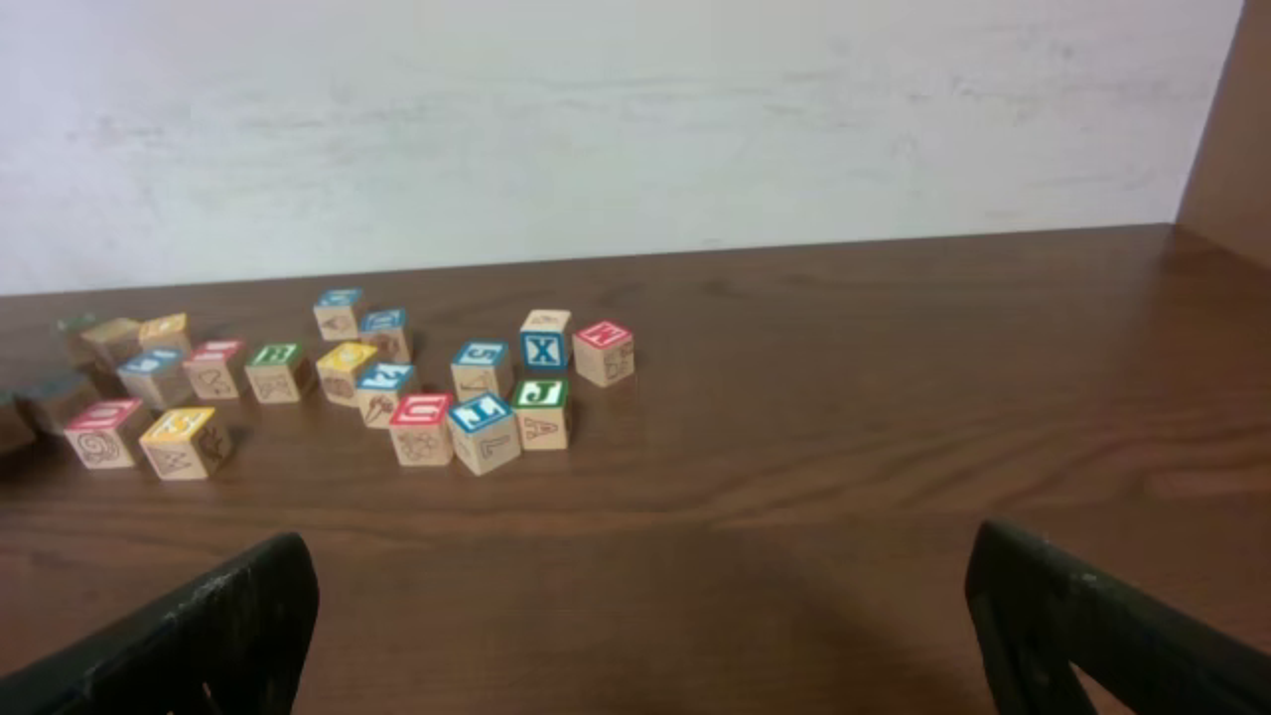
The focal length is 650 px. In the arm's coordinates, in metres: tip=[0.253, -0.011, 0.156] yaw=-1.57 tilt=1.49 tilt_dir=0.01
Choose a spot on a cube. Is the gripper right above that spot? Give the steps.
Cube: pixel (187, 445)
Spot straight below the gripper: below the image
Gap right in the image ≈ -0.260 m
Gap up in the image ≈ 0.220 m
Image right, in the arm's axes = (cos(yaw), sin(yaw)) = (cos(-1.57), sin(-1.57)) = (0.001, -1.000)
Image up, in the arm's axes = (-sin(yaw), cos(yaw)) = (1.000, 0.001)
Move = gap right × image right + gap up × image up = -0.260 × (0.001, -1.000) + 0.220 × (1.000, 0.001) = (0.220, 0.260) m
Goal = tip + move = (0.253, -0.011) + (0.220, 0.260) = (0.473, 0.249) m
Distance to move = √(0.220² + 0.260²) = 0.341 m
Lined up (within 0.02 m)? 0.341 ≥ 0.02, so no
